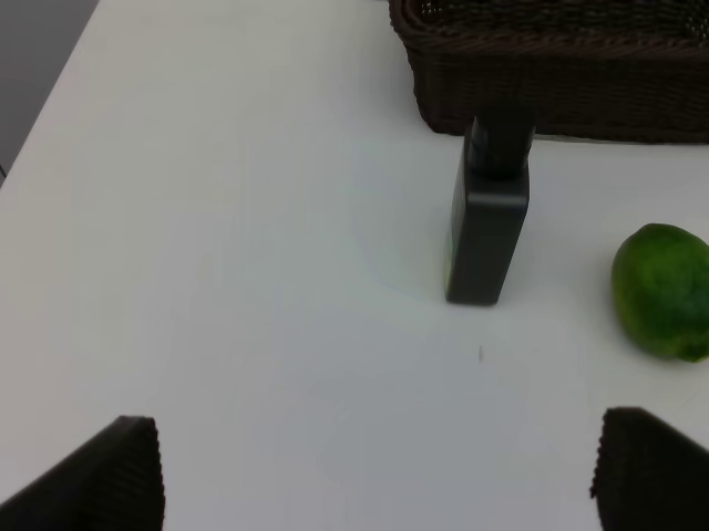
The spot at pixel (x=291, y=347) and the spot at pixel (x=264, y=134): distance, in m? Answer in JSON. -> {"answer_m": 0.189}
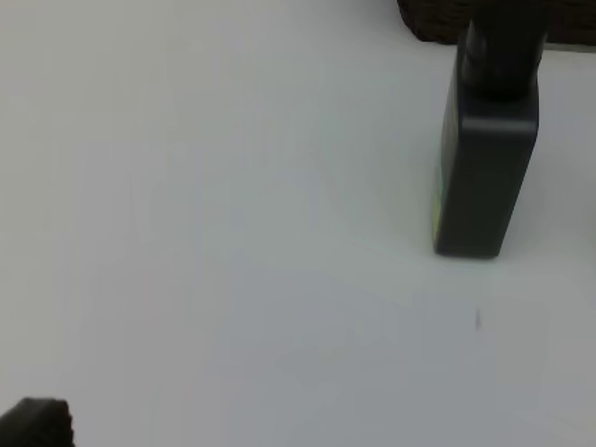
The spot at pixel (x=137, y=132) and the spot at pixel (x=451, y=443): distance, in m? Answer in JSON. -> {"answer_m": 0.240}
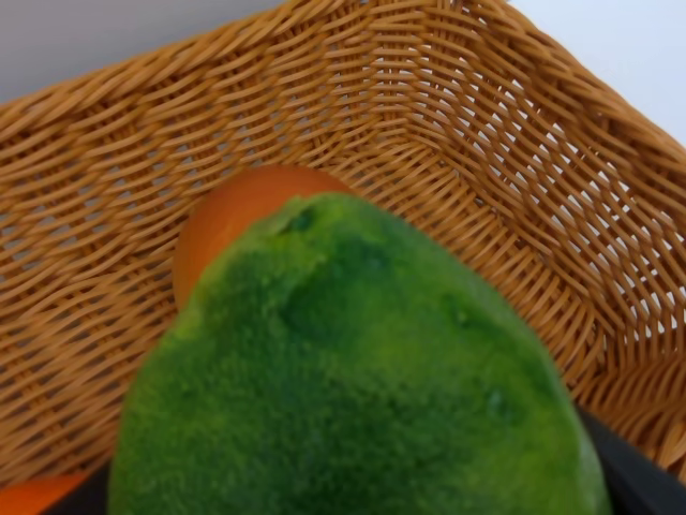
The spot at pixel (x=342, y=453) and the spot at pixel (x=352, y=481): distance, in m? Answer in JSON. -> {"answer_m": 0.003}
